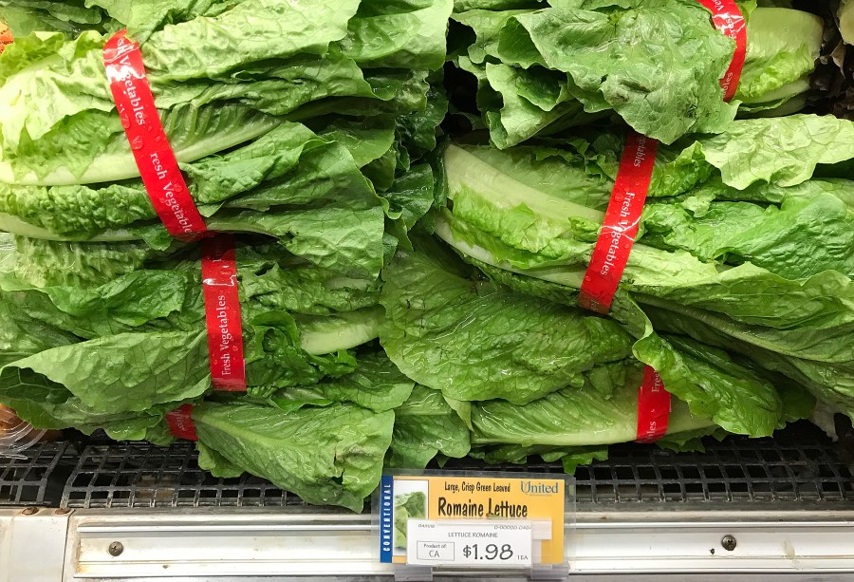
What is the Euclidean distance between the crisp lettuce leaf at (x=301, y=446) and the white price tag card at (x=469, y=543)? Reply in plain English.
Around 10.9 cm, point to point.
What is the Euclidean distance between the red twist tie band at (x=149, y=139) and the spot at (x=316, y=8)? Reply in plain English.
Around 10.4 cm, point to point.
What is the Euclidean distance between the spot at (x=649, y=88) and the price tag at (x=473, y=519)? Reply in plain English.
Around 25.3 cm, point to point.
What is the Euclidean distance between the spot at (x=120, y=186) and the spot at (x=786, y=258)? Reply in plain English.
Around 34.0 cm, point to point.
